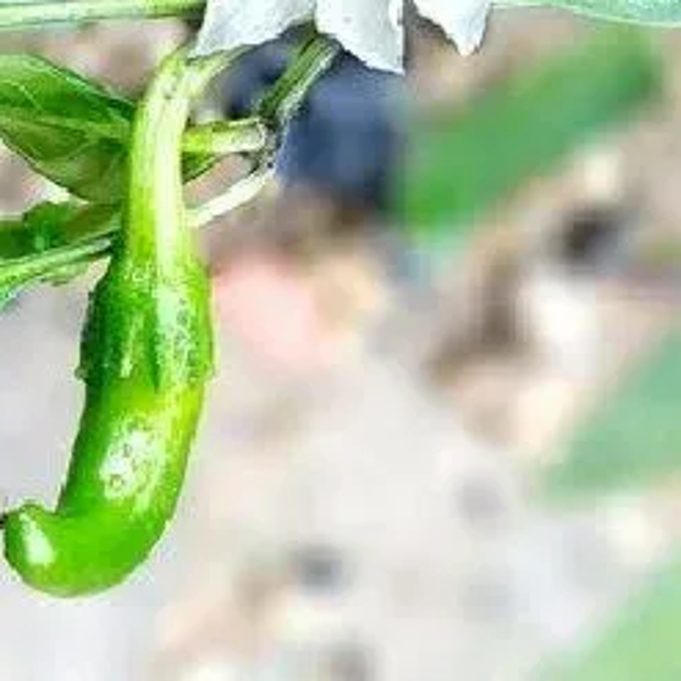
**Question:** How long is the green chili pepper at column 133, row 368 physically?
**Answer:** Approximately 3.4 centimetres.

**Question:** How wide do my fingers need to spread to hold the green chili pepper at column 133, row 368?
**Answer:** I'd say 0.8 centimetres.

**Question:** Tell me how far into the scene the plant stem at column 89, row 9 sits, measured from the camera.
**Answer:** It's 22.3 centimetres away.

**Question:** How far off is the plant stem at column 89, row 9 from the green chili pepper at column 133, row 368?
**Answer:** About 2.5 centimetres, straight-line.

